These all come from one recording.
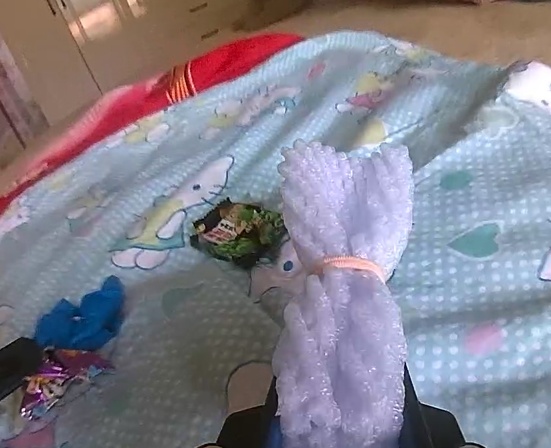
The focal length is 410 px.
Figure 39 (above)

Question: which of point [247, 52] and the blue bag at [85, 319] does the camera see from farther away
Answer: point [247, 52]

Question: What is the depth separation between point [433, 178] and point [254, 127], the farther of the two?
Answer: 0.169 m

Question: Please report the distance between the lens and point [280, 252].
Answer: 0.258 m

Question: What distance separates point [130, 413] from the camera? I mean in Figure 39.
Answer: 0.184 m

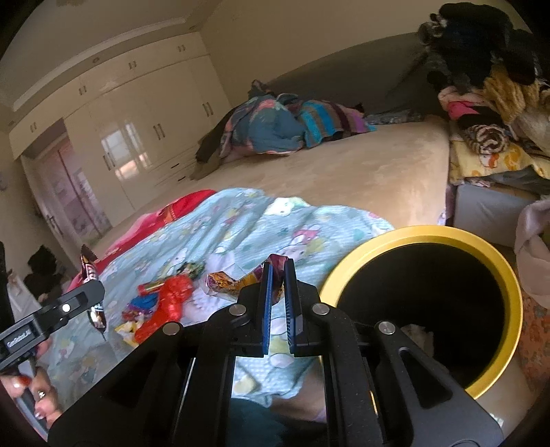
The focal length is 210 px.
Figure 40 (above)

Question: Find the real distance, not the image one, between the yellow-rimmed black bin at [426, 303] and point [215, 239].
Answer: 0.497 m

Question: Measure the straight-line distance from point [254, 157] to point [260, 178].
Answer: 0.556 m

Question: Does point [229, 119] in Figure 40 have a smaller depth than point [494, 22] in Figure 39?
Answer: no

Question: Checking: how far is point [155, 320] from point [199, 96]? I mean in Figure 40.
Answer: 3.203 m

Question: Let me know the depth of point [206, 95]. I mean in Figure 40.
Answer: 2.680 m

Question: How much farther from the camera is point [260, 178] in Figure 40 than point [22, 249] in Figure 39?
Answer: 0.522 m

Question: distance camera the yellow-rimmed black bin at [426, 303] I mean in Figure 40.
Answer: 0.282 m

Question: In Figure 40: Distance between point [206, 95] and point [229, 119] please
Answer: 1.833 m

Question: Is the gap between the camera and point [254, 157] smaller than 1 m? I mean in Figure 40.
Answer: no

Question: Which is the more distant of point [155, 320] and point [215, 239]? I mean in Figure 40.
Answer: point [215, 239]

